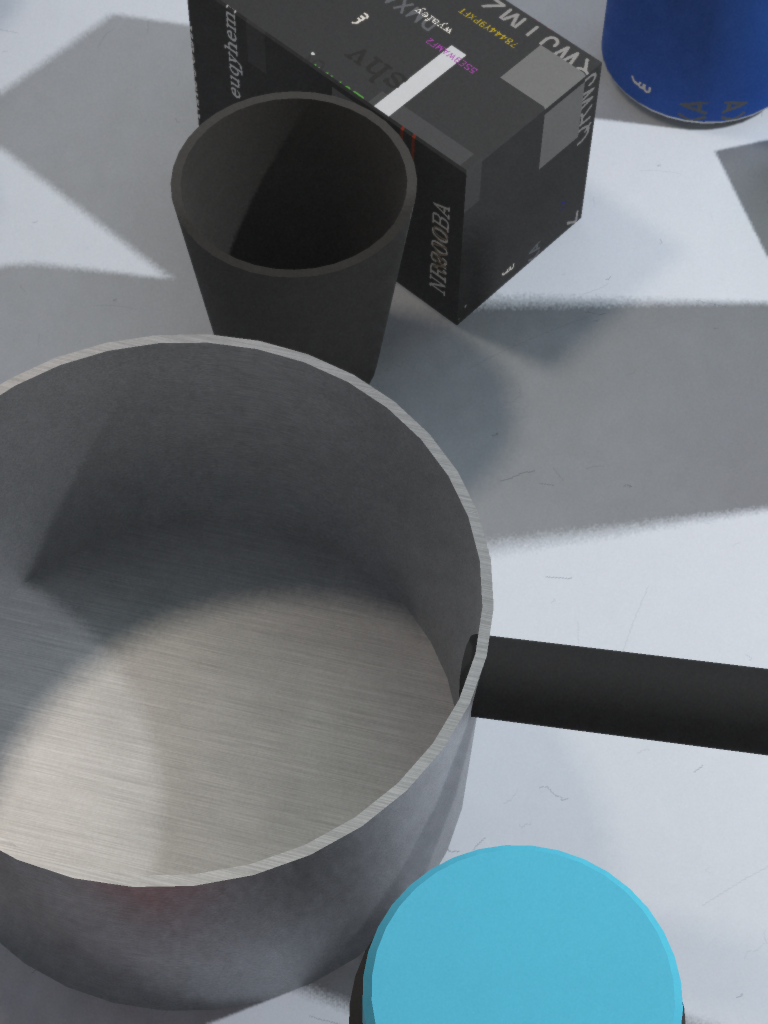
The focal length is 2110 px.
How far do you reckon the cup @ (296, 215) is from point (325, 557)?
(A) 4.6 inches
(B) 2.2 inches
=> (A)
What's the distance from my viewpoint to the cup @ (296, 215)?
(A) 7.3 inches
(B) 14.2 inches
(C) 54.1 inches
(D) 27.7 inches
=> (D)
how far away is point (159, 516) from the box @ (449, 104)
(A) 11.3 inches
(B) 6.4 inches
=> (B)
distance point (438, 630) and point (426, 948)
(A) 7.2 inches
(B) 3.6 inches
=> (A)
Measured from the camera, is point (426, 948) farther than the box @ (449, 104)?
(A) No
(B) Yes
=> (A)
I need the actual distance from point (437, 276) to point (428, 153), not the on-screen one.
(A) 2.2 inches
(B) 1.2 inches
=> (A)
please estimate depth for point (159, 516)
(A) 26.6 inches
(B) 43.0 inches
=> (A)
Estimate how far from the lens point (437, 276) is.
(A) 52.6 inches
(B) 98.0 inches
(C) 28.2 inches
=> (C)
